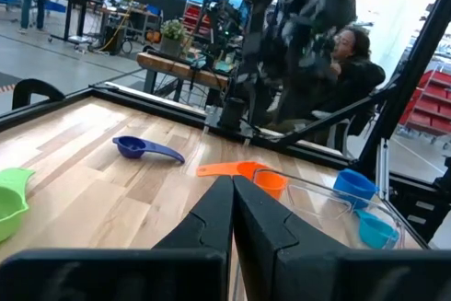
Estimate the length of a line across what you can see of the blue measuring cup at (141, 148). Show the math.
Real size ≈ 11.0 cm
Endpoints: (117, 146), (177, 151)
Size in pixels = sqrt((177 - 117)^2 + (151 - 146)^2) = 60 px
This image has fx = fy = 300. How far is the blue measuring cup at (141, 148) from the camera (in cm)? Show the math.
Depth = focal length * real size / size in pixels = 300 * 11.0 / 60 = 55.0 cm
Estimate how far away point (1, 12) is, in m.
5.493
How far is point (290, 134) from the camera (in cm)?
75.5
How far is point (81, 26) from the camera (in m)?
5.216
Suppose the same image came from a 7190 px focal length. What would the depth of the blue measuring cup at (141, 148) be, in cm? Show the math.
Depth = focal length * real size / size in pixels = 7190 * 11.0 / 60 = 1318.2 cm
